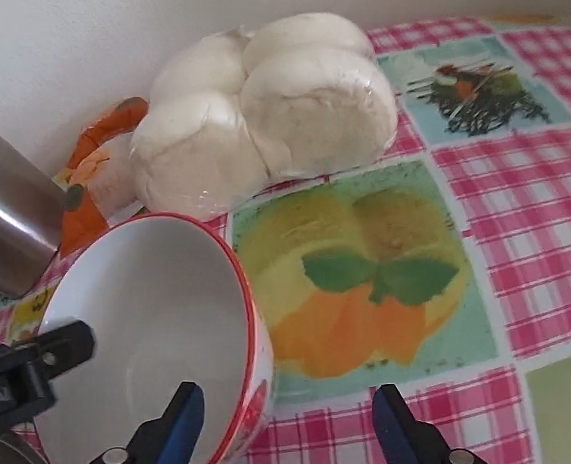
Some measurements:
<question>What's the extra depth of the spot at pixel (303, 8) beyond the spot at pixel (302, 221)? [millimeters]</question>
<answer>117</answer>
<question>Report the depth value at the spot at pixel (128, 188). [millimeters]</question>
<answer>220</answer>
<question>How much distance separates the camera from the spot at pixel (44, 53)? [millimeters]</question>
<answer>277</answer>
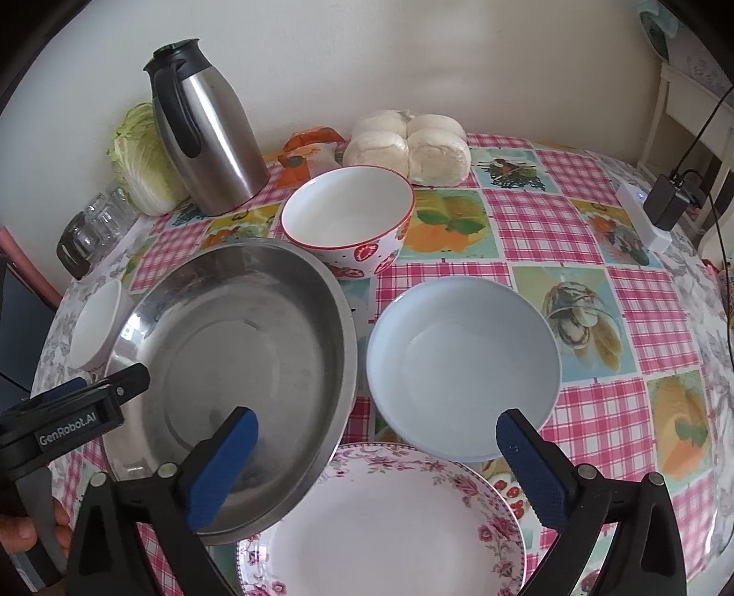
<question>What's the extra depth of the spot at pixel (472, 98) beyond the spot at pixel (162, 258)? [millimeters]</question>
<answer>52</answer>
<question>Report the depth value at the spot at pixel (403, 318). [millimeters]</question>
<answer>181</answer>
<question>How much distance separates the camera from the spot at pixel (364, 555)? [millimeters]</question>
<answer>130</answer>
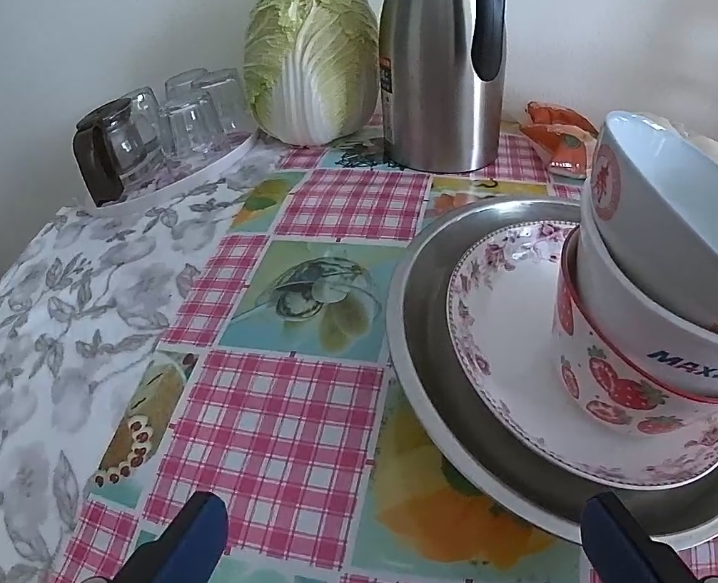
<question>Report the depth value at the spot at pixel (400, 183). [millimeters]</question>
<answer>422</answer>
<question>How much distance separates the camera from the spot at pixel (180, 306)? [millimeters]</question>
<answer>329</answer>
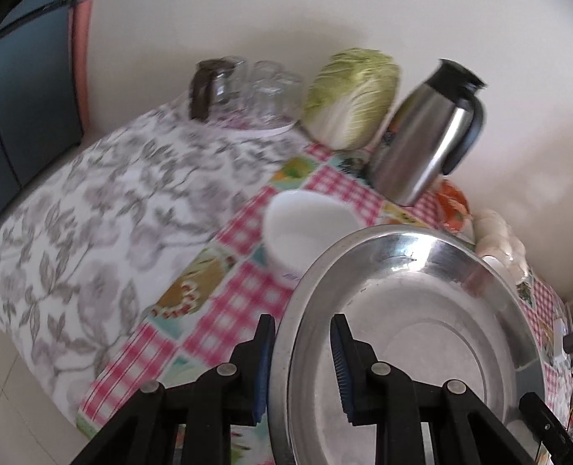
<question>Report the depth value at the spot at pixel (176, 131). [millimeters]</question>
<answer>420</answer>
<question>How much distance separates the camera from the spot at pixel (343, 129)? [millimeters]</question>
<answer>411</answer>
